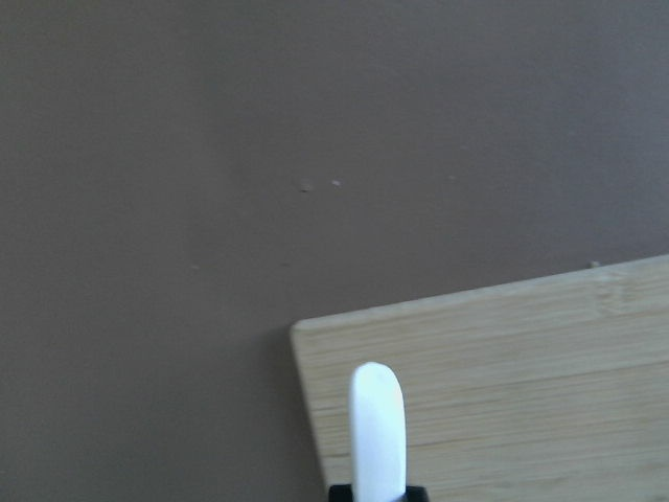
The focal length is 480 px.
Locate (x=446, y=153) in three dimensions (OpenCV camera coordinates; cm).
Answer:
(5.3, -4.6, 22.9)

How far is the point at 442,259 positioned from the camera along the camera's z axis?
232 millimetres

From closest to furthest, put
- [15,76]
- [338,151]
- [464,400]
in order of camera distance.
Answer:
[464,400] → [338,151] → [15,76]

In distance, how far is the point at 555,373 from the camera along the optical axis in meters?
0.21

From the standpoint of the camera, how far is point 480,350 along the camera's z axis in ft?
0.70

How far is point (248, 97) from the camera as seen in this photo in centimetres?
24.2

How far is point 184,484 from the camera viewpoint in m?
0.26

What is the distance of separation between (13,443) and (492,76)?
0.33m

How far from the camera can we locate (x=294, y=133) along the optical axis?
0.24 meters

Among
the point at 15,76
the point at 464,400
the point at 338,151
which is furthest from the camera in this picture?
the point at 15,76

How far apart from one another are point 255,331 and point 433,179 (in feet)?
0.39

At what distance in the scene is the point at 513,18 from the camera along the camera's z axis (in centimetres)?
21.9

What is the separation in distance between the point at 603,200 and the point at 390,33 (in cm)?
12.5

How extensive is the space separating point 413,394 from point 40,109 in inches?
9.67

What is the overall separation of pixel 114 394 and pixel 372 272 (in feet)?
0.52

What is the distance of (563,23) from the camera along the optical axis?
0.22 metres

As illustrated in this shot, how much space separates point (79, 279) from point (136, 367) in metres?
0.06

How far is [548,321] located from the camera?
0.21 metres

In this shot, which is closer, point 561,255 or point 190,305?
point 561,255

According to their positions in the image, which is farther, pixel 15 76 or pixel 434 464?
pixel 15 76

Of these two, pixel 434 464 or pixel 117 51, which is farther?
pixel 117 51

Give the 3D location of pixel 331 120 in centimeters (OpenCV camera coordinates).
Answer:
(-0.2, -6.3, 23.6)

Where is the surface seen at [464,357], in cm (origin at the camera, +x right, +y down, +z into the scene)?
(5.8, 4.8, 21.6)
